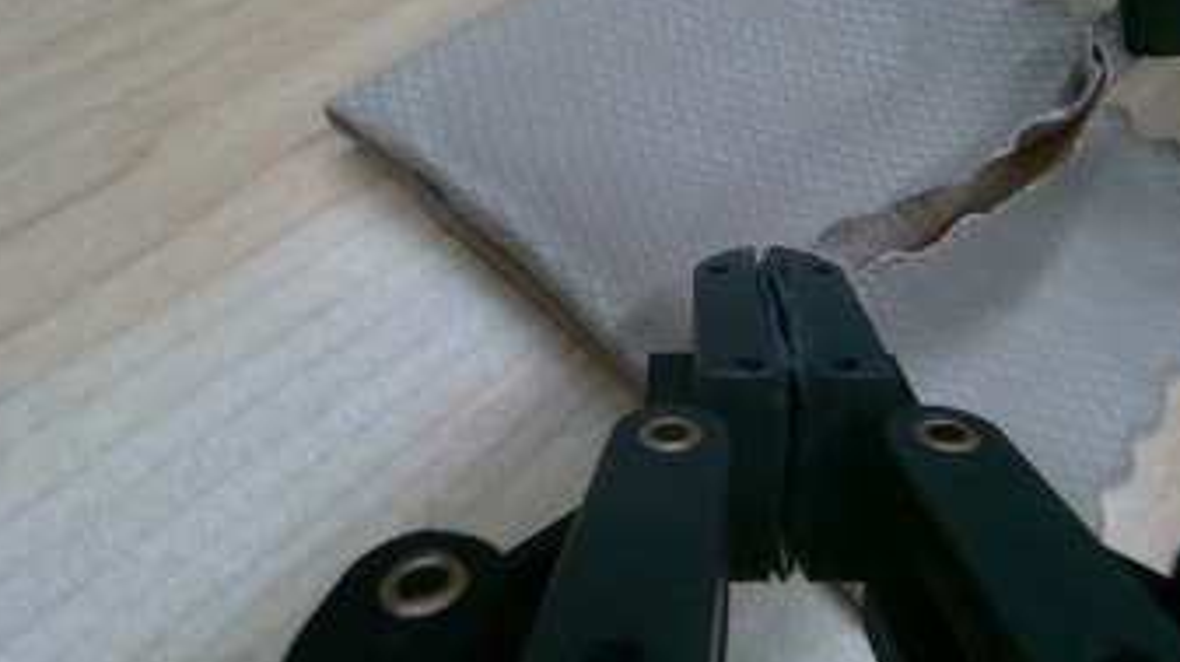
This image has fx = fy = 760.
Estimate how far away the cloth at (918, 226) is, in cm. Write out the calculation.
Actual span ≈ 13.9 cm
Opposite edges: (521, 1), (1176, 372)
Span in pixels = sqrt((1176 - 521)^2 + (372 - 1)^2) = 753 px
Distance from the camera = focal length * actual span / span in pixels = 760 * 13.9 / 753 = 14.0 cm
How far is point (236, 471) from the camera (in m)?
0.106
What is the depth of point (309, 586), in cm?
10.1
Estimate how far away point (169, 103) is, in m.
0.132
